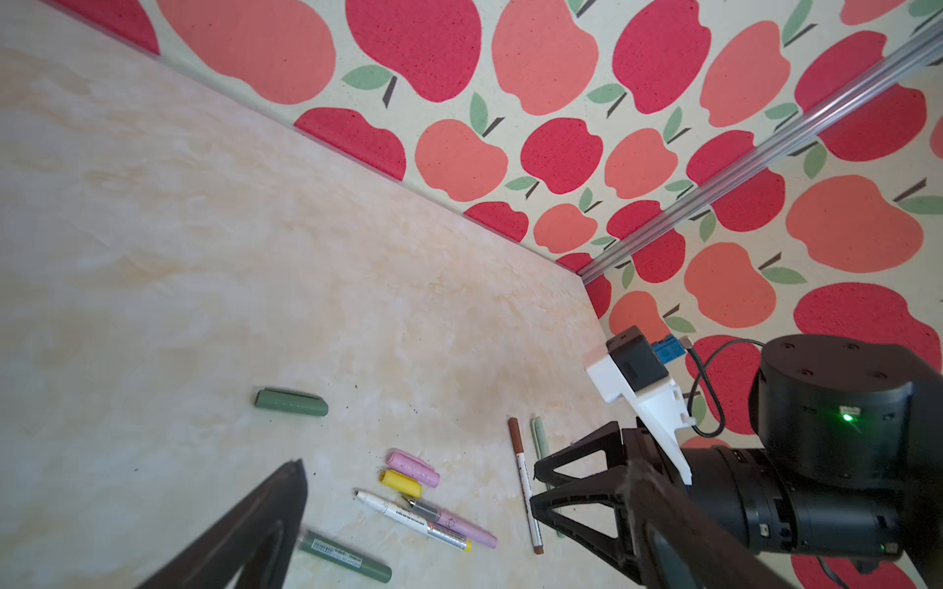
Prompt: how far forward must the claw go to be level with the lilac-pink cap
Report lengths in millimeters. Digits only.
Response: 155

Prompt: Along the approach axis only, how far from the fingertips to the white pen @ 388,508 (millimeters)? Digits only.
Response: 120

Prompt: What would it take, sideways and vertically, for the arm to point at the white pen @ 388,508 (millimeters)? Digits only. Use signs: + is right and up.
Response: [-66, -208]

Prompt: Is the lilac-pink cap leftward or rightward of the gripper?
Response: left

